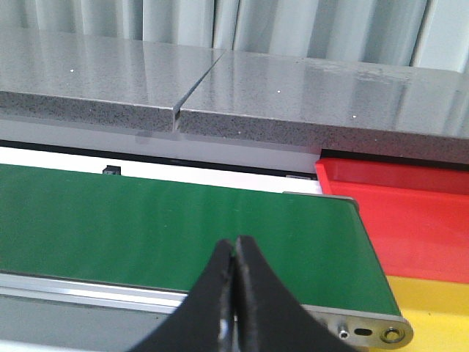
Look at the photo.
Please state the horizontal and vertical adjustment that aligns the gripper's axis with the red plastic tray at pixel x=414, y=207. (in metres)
right 0.248 metres / down 0.152 metres

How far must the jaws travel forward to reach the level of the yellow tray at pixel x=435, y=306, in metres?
0.159 metres

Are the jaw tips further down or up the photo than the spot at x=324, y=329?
up

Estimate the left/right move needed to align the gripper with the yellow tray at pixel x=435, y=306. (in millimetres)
right 180 millimetres

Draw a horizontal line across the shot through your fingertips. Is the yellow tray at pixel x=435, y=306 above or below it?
below

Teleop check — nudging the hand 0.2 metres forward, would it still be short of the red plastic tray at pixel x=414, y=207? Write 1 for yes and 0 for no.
1

